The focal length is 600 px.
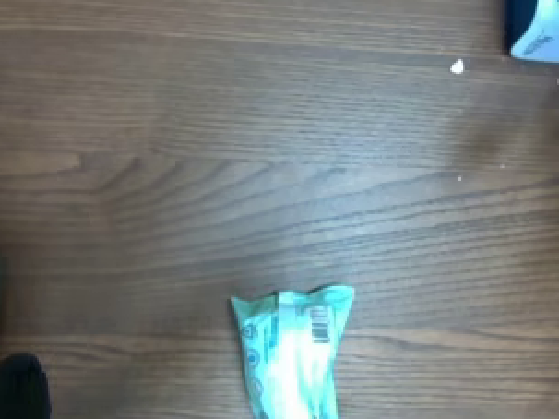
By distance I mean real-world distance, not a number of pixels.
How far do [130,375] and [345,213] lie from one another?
0.188 m

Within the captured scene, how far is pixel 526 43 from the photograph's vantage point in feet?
1.432

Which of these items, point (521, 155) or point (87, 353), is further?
point (521, 155)

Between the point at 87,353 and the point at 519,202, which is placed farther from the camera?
the point at 519,202

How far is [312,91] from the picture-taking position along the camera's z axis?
452mm

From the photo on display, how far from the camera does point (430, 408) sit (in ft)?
1.465

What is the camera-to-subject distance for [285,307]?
1.374 ft

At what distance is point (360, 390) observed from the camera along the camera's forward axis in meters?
0.444

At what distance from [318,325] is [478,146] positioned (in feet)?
0.624

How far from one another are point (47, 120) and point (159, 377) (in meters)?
0.195

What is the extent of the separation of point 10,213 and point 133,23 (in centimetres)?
15.8

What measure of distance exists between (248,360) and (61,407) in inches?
5.04

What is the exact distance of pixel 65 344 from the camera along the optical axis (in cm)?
43.1

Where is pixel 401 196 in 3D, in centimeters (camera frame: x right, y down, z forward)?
(9.4, -1.0, 45.3)

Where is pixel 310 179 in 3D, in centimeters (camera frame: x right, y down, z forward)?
(2.5, -2.2, 44.9)

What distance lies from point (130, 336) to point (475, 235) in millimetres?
264

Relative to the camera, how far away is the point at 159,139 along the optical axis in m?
0.442

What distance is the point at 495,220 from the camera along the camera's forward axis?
45.8 cm

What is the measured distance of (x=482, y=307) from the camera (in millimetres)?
454

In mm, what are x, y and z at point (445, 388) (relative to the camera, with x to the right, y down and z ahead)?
(127, 135, 448)

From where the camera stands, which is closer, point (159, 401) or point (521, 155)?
point (159, 401)
